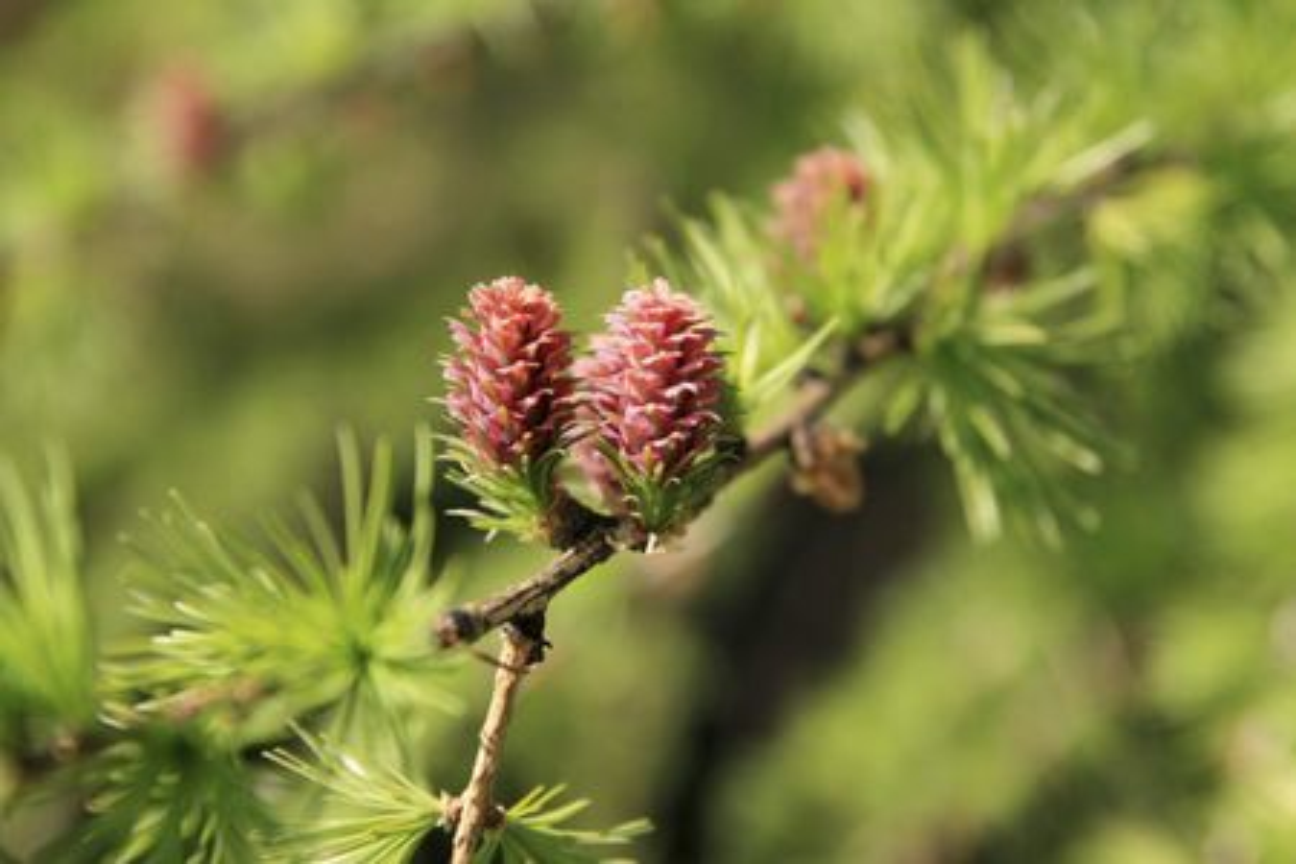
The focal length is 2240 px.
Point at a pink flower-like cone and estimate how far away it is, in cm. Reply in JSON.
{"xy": [649, 398], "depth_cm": 23.9}
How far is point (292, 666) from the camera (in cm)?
24.6
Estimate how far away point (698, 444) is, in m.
0.243
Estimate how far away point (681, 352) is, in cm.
24.1
